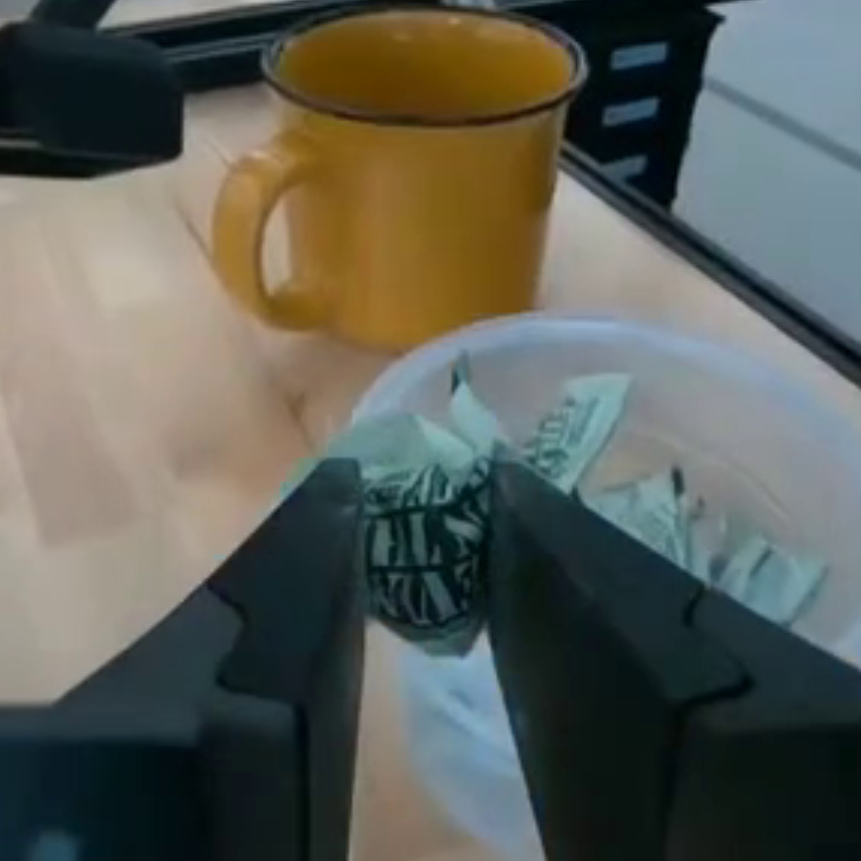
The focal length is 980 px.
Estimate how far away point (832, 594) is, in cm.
17.9
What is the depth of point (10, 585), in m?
0.273
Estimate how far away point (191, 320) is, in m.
0.372
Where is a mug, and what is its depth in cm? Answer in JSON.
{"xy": [425, 142], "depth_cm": 30.1}
